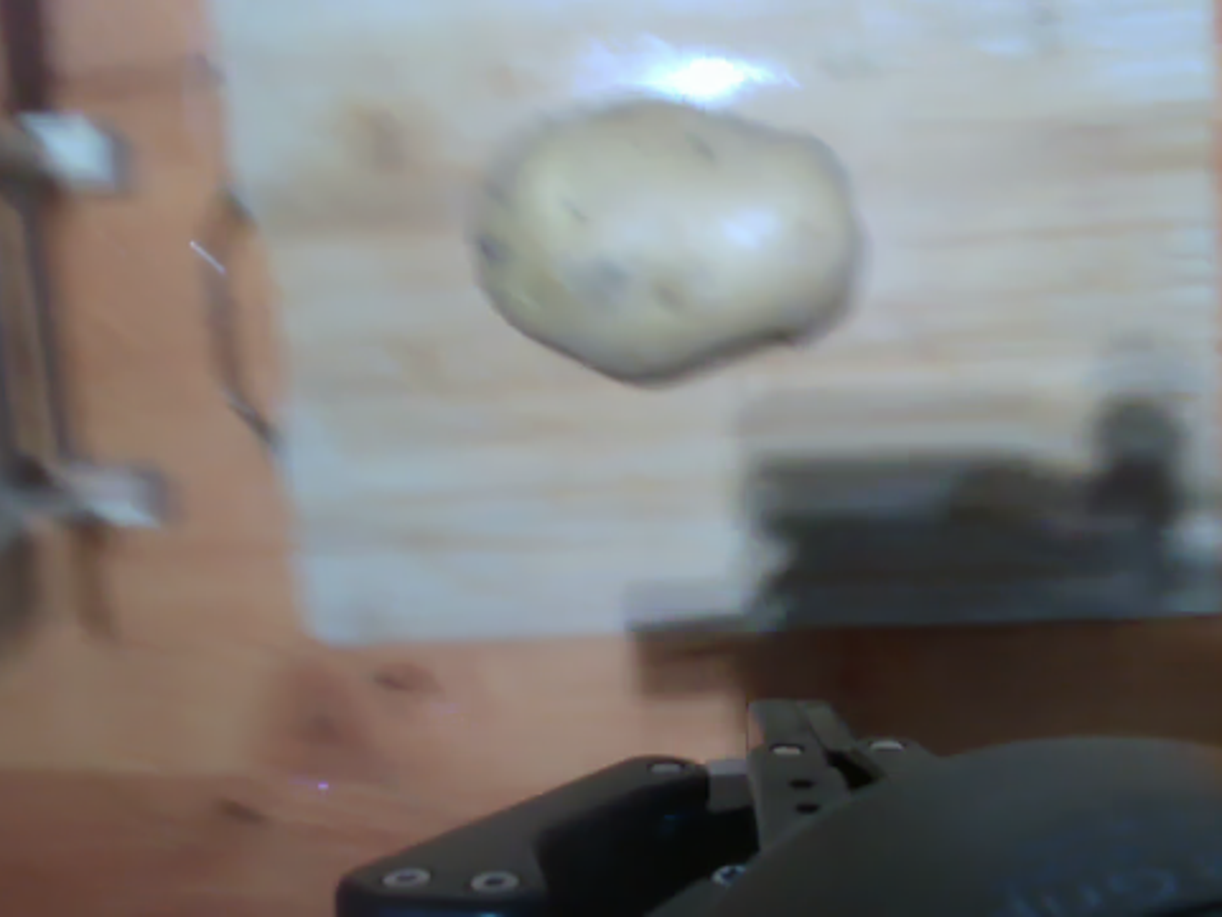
Query: Figure out whether the board located at (518, 487) or the tan-yellow speckled potato located at (665, 225) is nearer the camera.
Result: the tan-yellow speckled potato
Query: Not the length, the width: how wide is the tan-yellow speckled potato located at (665, 225) (centimetres)?
Result: 11.6 cm
Query: how far between the tan-yellow speckled potato located at (665, 225) and the board located at (518, 487)
Measure in centimetres.
Result: 12.6 cm
